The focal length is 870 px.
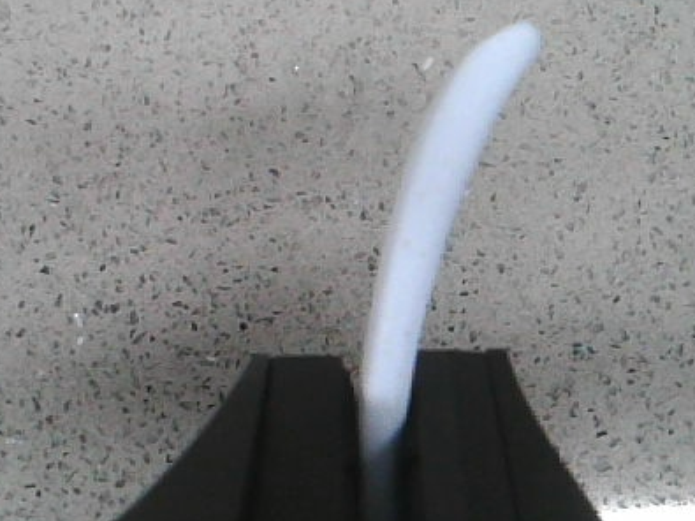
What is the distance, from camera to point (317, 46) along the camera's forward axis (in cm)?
26.5

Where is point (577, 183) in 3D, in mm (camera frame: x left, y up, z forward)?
(-68, 23, 256)

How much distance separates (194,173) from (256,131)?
2.2 centimetres

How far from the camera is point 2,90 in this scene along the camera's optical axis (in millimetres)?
266

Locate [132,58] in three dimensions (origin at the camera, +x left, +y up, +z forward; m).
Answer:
(0.066, 0.062, 0.266)

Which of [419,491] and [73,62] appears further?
[73,62]

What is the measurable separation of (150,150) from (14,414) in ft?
0.27

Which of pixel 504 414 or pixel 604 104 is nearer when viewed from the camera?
pixel 504 414

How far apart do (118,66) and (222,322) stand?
0.09 metres

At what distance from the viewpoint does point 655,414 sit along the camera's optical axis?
0.25m

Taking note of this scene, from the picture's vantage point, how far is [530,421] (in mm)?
98

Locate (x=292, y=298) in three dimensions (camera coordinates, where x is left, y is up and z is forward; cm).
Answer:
(1.6, -1.1, 25.4)

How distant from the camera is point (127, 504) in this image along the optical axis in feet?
0.81

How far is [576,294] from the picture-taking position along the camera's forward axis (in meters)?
0.25

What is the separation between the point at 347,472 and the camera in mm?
92

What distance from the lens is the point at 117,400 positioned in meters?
0.25

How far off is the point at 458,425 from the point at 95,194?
18.9 cm

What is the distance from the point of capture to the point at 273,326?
253 mm

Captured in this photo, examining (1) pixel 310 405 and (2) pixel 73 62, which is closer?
(1) pixel 310 405

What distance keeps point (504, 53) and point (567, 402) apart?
0.17m

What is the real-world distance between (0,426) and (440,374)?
18.4 centimetres
